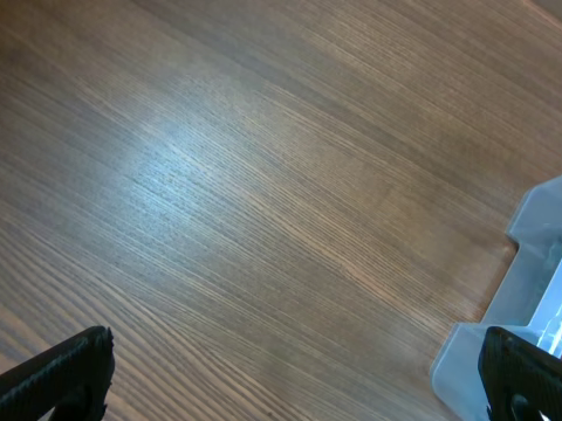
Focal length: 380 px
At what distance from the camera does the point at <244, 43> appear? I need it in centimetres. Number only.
38.4
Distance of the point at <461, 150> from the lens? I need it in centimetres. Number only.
38.3
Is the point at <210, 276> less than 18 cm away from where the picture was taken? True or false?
False
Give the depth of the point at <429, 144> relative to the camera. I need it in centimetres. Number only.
38.1
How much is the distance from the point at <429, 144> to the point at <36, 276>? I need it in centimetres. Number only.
38.6
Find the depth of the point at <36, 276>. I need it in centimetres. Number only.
33.7
